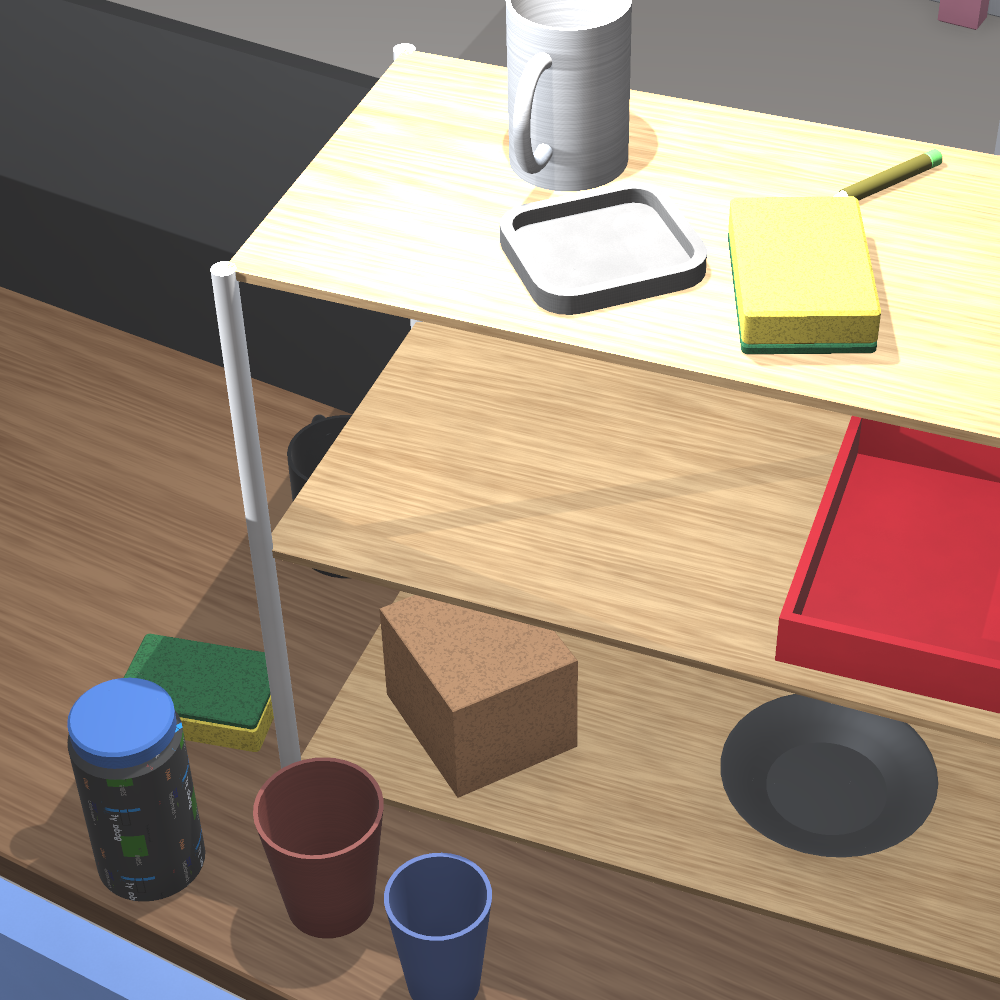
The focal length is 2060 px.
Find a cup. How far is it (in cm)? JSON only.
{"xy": [440, 910], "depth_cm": 131.2}
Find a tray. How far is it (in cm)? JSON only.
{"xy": [602, 248], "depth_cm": 116.2}
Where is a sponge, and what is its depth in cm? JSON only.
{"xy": [802, 276], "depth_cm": 109.6}
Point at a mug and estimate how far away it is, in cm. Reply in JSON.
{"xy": [568, 91], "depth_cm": 116.6}
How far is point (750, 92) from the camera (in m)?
3.621
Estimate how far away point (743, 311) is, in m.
1.078
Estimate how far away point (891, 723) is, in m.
1.445
